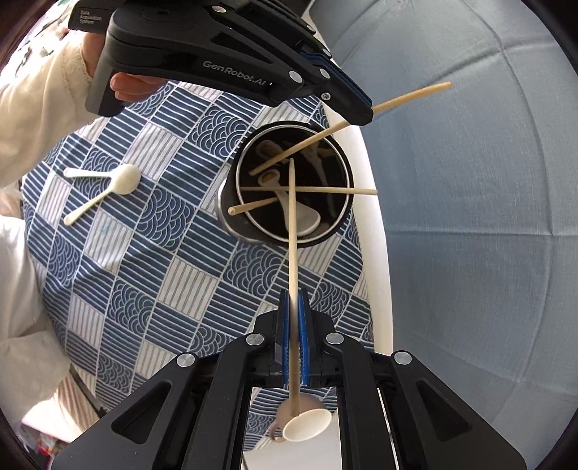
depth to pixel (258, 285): 32.5 centimeters
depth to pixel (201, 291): 29.9 centimeters
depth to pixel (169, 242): 27.8 centimeters
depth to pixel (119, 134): 23.7 centimeters
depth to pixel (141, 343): 26.6 centimeters
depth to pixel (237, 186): 15.4 centimeters
